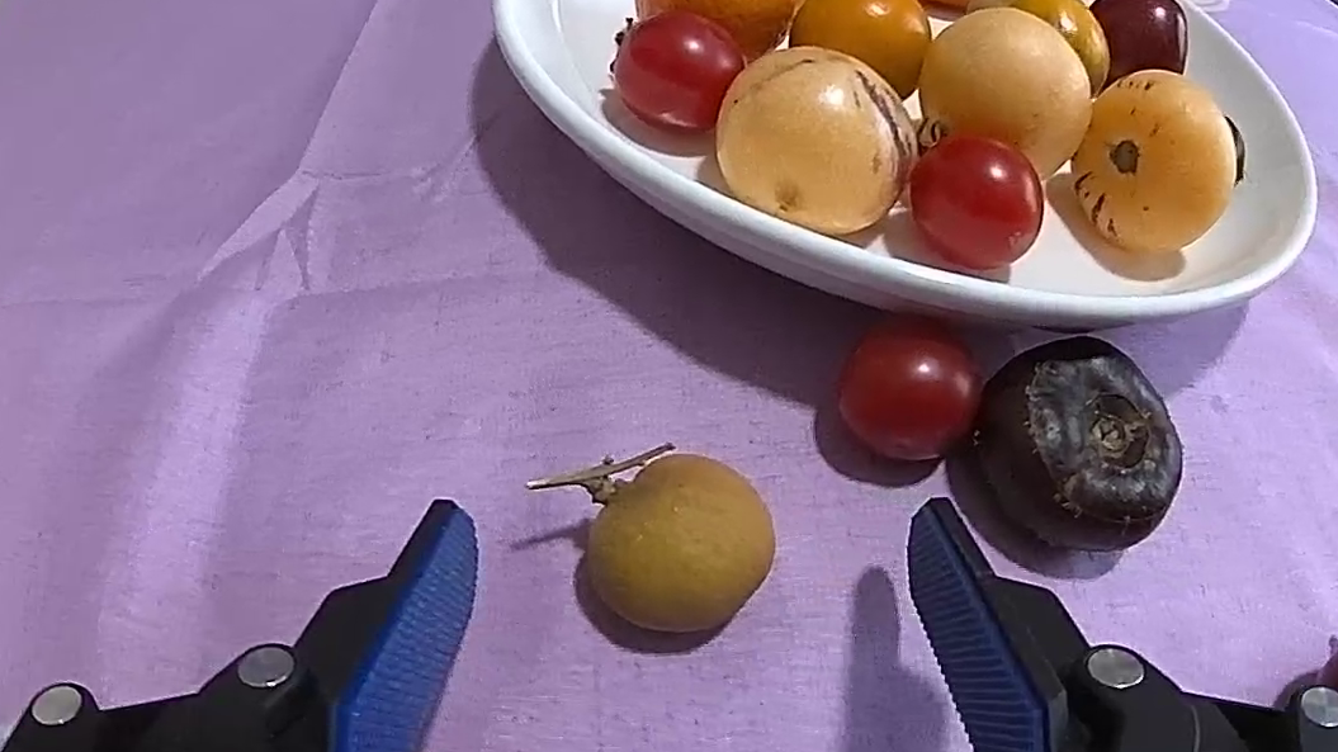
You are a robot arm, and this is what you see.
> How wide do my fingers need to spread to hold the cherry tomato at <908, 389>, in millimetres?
approx. 26 millimetres
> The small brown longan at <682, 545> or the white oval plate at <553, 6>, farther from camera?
the white oval plate
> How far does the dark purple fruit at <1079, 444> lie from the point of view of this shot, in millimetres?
approx. 130 millimetres
